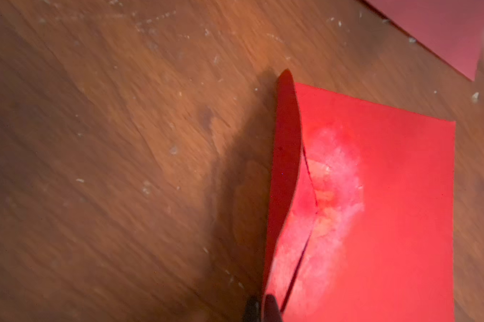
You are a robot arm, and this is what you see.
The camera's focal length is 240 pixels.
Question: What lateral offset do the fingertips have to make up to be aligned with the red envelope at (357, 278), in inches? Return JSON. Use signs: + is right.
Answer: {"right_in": 1.8}

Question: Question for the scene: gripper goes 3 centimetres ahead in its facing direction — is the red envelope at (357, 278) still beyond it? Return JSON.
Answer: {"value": false}

